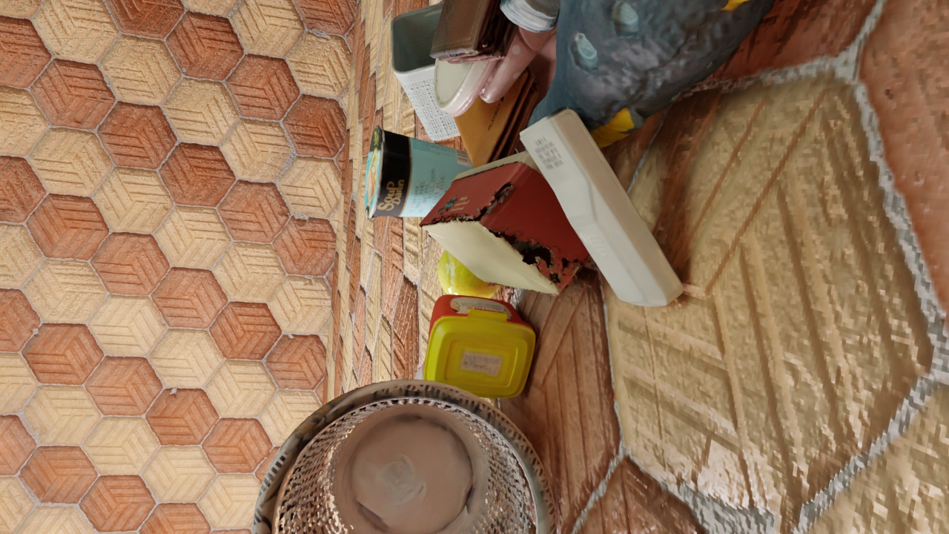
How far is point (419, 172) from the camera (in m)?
0.75
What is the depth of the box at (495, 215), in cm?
51.9
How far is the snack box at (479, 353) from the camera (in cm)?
60.7
